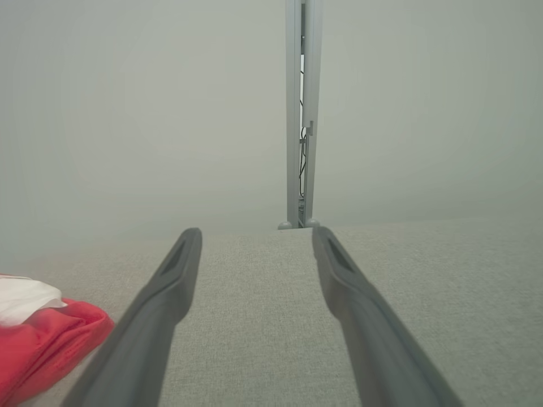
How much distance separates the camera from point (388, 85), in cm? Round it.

Roughly 66 centimeters.

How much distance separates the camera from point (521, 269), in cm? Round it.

Roughly 34 centimeters.

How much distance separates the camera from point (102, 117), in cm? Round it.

Roughly 63 centimeters.

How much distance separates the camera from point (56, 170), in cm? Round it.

Roughly 67 centimeters.

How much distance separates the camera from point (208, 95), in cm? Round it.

Roughly 63 centimeters.

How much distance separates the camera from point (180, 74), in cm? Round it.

Roughly 61 centimeters.

